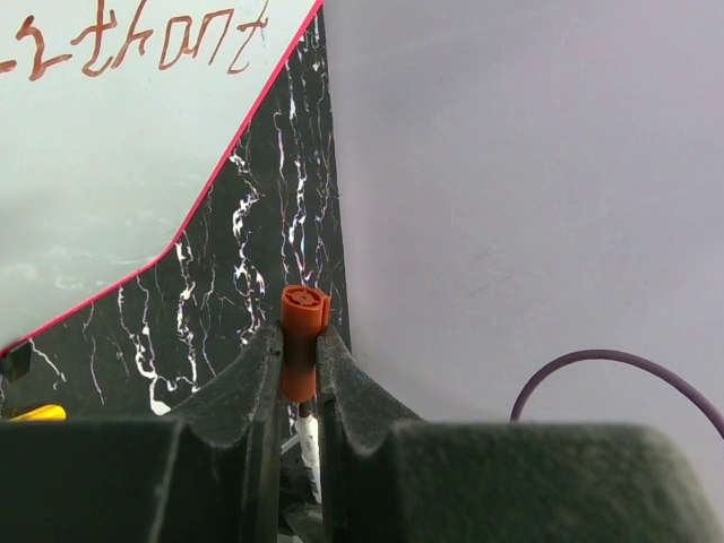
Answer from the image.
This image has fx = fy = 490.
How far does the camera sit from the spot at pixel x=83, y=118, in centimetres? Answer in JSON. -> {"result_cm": 16.8}
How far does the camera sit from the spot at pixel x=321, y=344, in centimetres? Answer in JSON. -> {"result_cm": 12.2}
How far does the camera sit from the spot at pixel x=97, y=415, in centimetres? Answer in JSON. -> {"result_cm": 35.0}
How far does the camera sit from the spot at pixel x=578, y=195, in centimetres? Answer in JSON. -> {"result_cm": 63.2}
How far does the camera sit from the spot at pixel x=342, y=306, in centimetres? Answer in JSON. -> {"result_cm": 73.8}
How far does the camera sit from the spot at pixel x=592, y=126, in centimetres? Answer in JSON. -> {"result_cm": 61.9}
